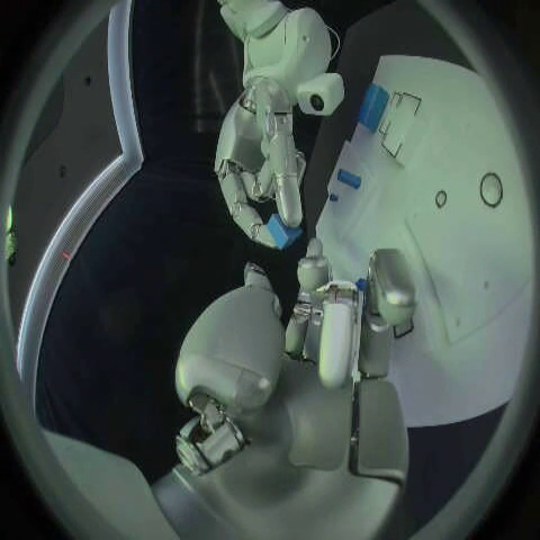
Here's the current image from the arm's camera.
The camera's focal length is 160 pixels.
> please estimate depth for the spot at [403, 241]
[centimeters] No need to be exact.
The camera sees the spot at [403, 241] at a depth of 12 centimeters.
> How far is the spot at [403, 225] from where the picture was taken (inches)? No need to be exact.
The spot at [403, 225] lies at roughly 5 inches from the camera.
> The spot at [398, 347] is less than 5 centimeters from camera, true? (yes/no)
No.
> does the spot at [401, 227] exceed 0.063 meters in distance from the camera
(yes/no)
Yes.
